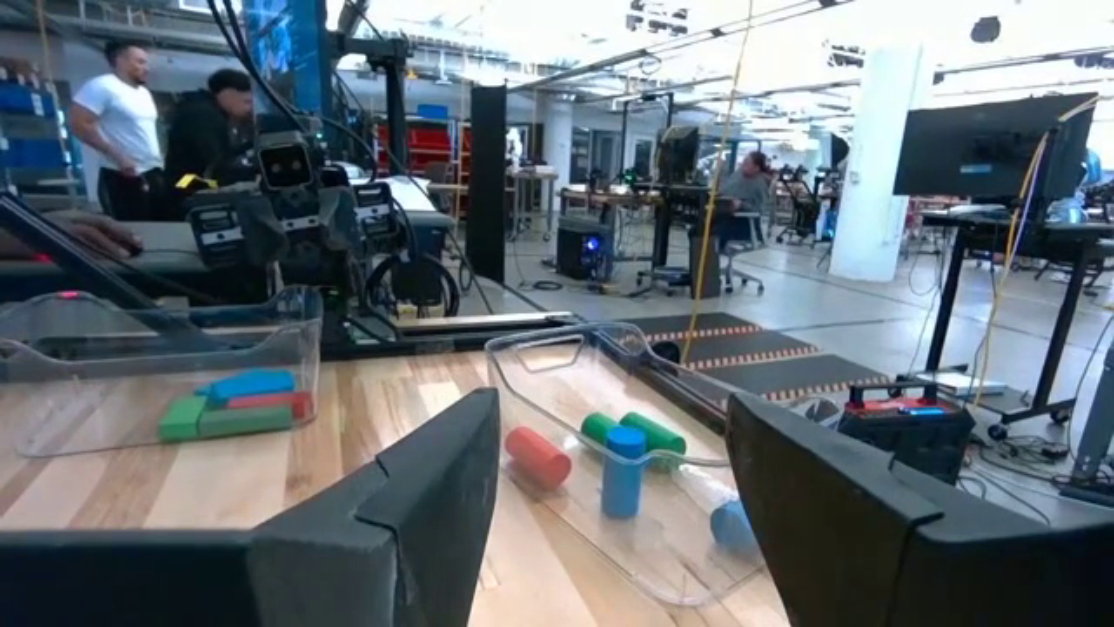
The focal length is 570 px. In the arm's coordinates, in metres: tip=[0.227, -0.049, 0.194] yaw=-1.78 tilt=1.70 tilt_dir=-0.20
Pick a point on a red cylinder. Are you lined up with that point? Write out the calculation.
Red cylinder: at (540, 458)
Spot straight below the gripper: below the image
Error right in the image ≈ -0.027 m
Error up in the image ≈ 0.323 m
Image right, in the arm's axes = (cos(yaw), sin(yaw)) = (cos(-1.78), sin(-1.78)) = (-0.208, -0.978)
Image up, in the arm's axes = (-sin(yaw), cos(yaw)) = (0.978, -0.208)
Move = error right × image right + error up × image up = -0.027 × (-0.208, -0.978) + 0.323 × (0.978, -0.208) = (0.322, -0.041) m
New position = tip + move = (0.227, -0.049) + (0.322, -0.041) = (0.549, -0.090) m
Distance to move = √(0.322² + (-0.041)²) = 0.325 m
Lined up (within 0.02 m)? 0.325 ≥ 0.02, so no
